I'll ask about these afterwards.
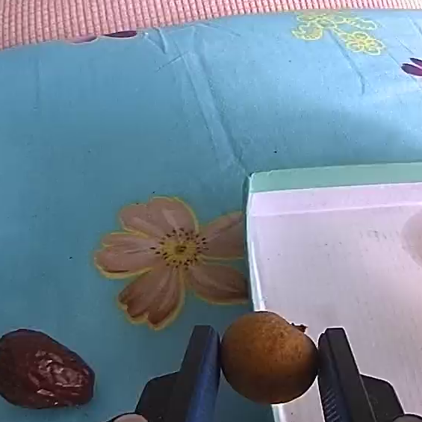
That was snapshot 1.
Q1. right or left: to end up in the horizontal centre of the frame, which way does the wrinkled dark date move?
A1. right

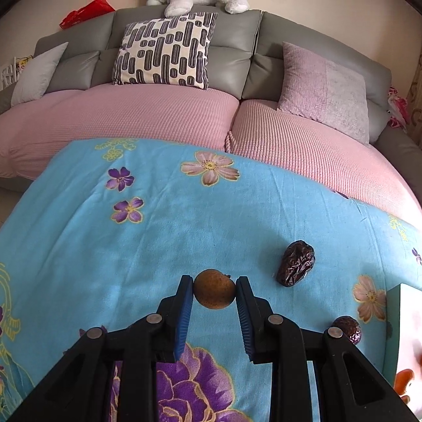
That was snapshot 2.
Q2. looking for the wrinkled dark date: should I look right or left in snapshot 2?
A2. right

